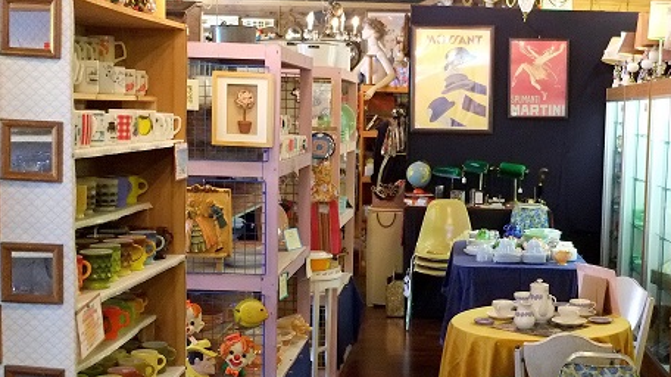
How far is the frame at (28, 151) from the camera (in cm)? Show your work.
Opposite edges: (0, 152), (63, 152)
Actual size ≈ 14.0 cm
Apparent size = 63 - 0 = 63 px
Focal length ≈ 990 px
Depth = focal length * actual size / apparent size = 990 * 14.0 / 63 = 220.0 cm
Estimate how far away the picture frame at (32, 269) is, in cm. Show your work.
Opposite edges: (0, 272), (63, 272)
Actual size ≈ 14.2 cm
Apparent size = 63 - 0 = 63 px
Depth = focal length * actual size / apparent size = 990 * 14.2 / 63 = 223.1 cm
